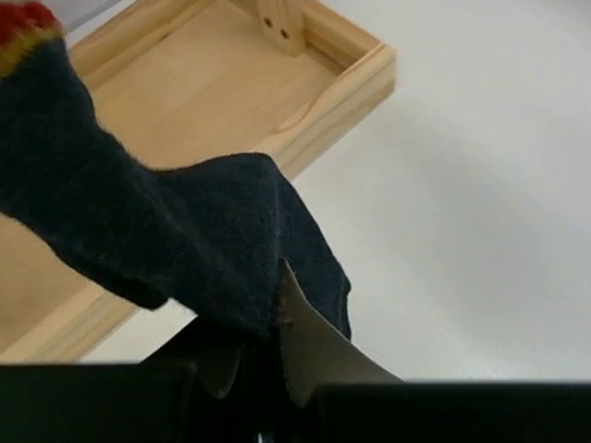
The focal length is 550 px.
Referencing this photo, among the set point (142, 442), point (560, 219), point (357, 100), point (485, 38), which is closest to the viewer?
point (142, 442)

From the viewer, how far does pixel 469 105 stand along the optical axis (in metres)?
0.474

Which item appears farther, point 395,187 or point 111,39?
point 111,39

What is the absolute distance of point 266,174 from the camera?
0.504 ft

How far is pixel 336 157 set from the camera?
0.466 m

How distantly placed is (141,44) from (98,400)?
1.828 feet

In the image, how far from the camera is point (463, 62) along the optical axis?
49.6 cm

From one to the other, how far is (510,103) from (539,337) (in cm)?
20.0

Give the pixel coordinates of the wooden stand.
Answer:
(14, 271)

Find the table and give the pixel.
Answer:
(534,145)

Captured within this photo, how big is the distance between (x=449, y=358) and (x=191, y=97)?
32.1 cm

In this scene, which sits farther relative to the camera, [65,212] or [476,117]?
[476,117]

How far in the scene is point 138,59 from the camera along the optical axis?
544 mm

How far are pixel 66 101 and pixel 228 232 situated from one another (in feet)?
0.155

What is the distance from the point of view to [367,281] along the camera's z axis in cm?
41.2

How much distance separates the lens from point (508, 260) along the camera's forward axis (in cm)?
40.8

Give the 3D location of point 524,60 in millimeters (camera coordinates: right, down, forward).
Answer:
(201, -142, 489)

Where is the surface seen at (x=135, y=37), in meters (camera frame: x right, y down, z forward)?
(-0.159, -0.183, 0.527)

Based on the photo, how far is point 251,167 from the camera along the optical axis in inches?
5.99
